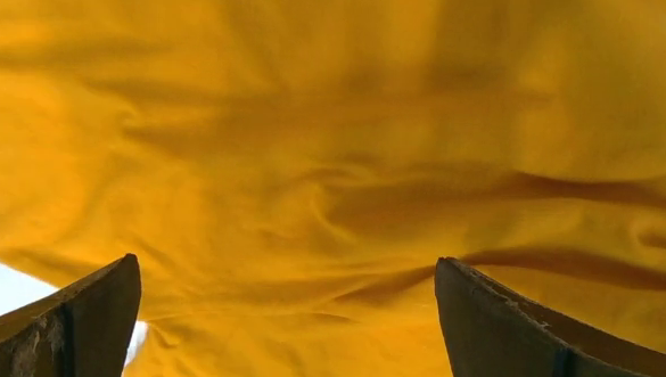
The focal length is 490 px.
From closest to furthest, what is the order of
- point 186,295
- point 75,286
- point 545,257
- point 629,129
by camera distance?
point 75,286
point 629,129
point 545,257
point 186,295

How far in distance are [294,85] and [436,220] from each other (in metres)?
0.069

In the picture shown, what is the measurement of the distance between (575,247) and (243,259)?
124 mm

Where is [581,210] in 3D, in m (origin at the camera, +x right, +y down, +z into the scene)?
(0.083, 0.007, 0.170)

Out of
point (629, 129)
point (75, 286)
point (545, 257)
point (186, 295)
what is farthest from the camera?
point (186, 295)

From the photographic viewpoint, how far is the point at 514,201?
173 mm

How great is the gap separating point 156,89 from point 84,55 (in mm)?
28

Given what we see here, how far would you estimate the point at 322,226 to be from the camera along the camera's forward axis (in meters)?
0.188

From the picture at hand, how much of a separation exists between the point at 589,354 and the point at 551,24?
4.05 inches

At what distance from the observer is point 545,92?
0.510 feet

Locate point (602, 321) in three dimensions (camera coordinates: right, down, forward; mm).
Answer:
(97, 48, 183)

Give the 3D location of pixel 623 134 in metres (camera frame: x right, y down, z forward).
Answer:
(0.089, -0.016, 0.157)

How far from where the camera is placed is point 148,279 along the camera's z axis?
21.0cm

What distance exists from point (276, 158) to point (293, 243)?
0.036 metres

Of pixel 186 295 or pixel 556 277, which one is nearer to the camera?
pixel 556 277

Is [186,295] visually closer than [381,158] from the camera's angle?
No

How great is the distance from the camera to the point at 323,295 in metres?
0.202

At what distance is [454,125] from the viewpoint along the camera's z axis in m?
0.164

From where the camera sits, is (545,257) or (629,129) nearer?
(629,129)

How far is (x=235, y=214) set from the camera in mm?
191

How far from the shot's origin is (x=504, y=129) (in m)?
0.162

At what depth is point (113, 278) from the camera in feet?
0.395

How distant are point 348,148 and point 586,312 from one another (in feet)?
0.345
